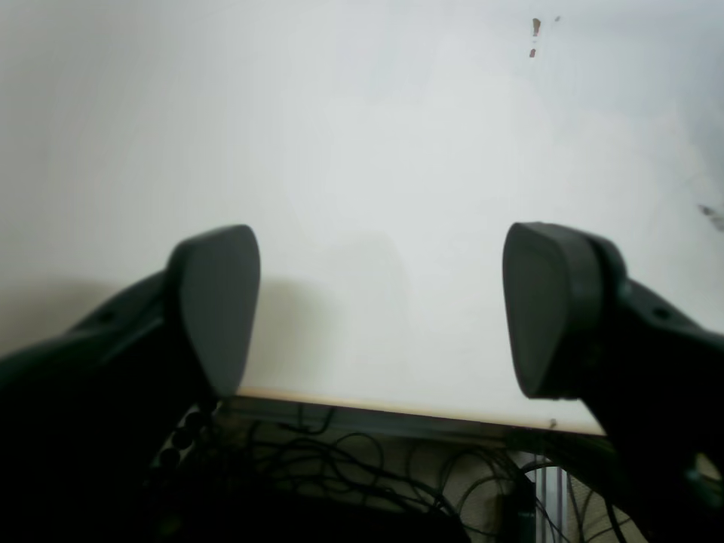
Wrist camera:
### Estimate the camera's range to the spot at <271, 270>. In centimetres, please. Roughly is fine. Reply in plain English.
The spot at <271, 270> sits 20 centimetres from the camera.

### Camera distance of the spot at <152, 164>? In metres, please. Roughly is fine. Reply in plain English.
From the lens, the spot at <152, 164> is about 0.22 metres away.

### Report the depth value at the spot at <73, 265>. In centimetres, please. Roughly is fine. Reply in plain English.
In this image, the depth of the spot at <73, 265> is roughly 21 centimetres.

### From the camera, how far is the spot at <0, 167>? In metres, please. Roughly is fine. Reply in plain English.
The spot at <0, 167> is at a depth of 0.23 metres.

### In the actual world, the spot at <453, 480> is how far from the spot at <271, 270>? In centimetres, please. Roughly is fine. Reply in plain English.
A straight line from the spot at <453, 480> to the spot at <271, 270> would be 82 centimetres long.

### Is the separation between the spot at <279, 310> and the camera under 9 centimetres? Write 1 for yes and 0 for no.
0

